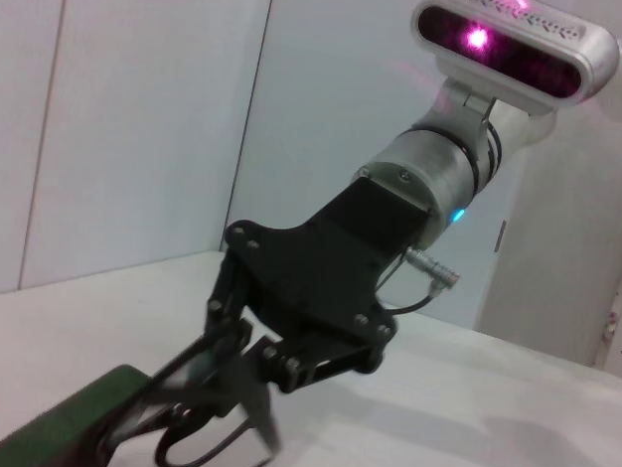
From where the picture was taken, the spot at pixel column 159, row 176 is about 727 mm away.
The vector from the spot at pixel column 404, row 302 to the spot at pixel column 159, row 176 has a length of 374 mm.
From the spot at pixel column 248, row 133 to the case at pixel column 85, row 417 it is 706 mm.
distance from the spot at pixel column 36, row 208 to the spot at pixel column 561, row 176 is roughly 1481 mm
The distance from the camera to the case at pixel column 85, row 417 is 242 mm.
